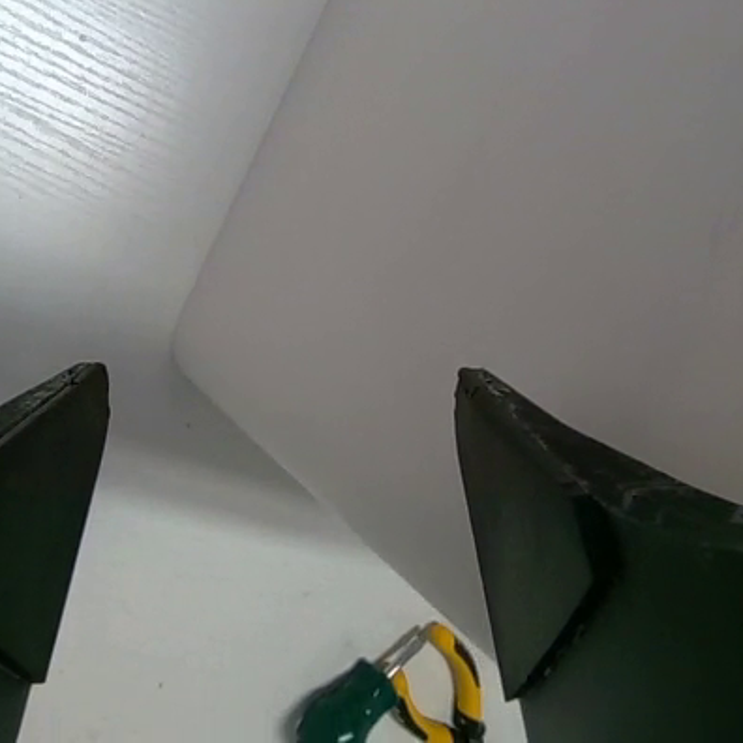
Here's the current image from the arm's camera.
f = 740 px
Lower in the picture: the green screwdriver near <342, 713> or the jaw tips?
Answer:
the green screwdriver near <342, 713>
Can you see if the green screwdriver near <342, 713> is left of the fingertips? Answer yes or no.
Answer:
no
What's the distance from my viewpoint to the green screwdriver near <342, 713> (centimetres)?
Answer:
39.8 cm
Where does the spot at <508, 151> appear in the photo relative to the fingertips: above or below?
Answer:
above
